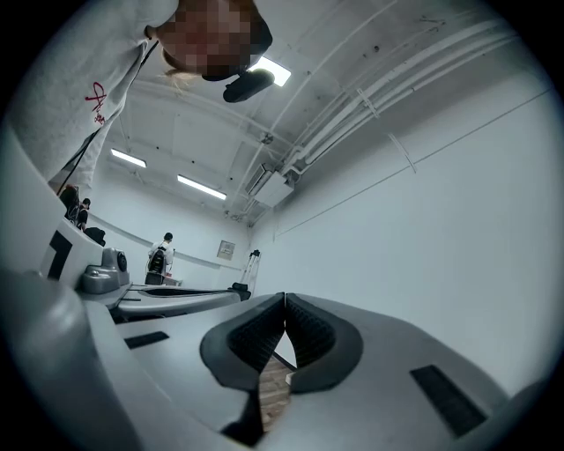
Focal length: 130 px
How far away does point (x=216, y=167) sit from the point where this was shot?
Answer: 2.28 metres
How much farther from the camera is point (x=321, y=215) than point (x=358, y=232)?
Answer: 0.47 metres
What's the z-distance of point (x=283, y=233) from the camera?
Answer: 2.14 metres
